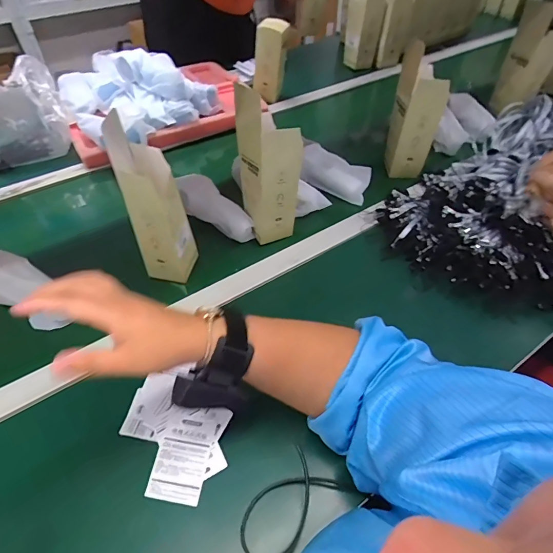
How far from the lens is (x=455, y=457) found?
0.786 feet

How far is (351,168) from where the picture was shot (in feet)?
2.34

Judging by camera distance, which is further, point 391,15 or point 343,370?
point 391,15

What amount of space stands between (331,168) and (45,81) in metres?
0.61

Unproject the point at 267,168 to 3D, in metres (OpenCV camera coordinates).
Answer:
(-0.013, -0.155, 0.536)

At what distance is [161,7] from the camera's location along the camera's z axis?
42.34 inches

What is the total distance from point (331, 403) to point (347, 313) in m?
0.37

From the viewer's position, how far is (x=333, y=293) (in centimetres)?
71.5

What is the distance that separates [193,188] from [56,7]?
2.29 metres

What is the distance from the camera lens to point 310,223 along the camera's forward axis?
2.327ft

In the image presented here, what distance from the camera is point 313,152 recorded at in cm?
72.7

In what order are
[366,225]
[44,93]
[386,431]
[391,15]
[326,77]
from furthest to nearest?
[326,77] → [391,15] → [44,93] → [366,225] → [386,431]

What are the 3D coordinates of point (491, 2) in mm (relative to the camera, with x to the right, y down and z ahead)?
(916, -1168, 1593)

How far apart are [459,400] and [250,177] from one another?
41.5 centimetres

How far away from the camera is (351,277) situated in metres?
0.67

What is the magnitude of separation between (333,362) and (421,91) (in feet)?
1.72

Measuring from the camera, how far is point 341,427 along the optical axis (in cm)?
36.3

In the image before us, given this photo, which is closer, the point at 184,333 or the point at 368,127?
the point at 184,333

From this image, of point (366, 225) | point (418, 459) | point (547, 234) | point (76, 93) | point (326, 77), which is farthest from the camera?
point (326, 77)

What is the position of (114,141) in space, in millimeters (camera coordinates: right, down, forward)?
(-187, -156, 432)

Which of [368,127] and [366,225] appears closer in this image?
[366,225]

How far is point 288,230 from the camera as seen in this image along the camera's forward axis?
62.8 cm

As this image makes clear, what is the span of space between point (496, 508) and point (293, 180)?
0.47 meters
